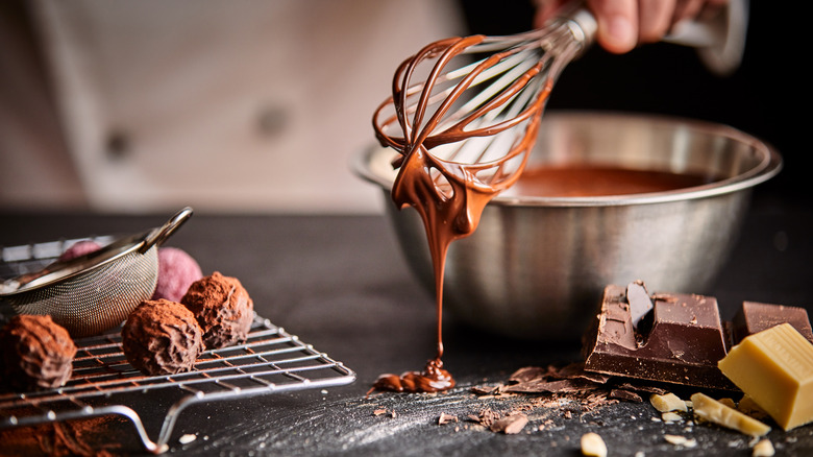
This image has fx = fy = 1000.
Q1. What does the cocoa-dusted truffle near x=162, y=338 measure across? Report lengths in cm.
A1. about 3.0 centimetres

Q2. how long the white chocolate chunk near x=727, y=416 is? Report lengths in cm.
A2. about 3.3 centimetres

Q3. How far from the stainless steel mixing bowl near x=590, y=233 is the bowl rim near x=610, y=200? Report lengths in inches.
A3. about 0.8 inches

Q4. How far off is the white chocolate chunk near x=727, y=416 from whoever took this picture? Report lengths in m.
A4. about 0.407 metres

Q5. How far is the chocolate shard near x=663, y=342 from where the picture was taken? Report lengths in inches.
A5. about 16.7 inches

